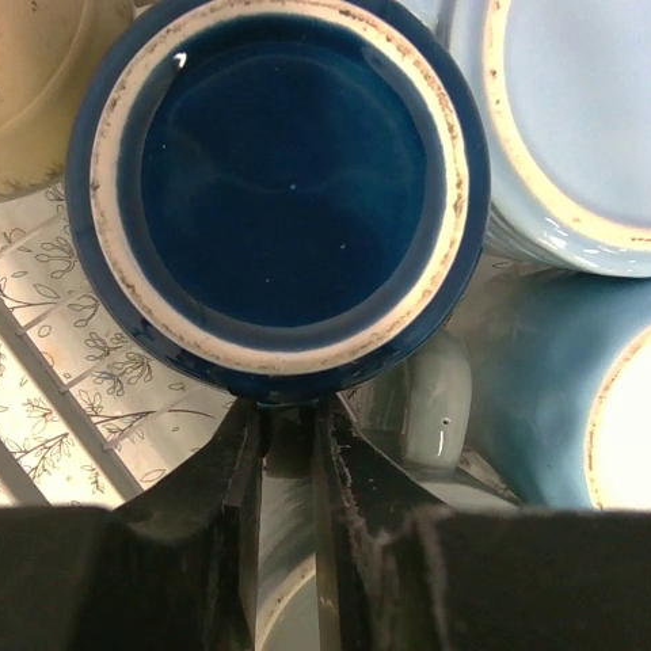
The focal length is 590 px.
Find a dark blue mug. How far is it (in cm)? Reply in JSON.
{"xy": [280, 163], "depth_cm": 11.7}
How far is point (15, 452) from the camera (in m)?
0.259
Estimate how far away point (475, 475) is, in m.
0.162
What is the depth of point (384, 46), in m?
0.110
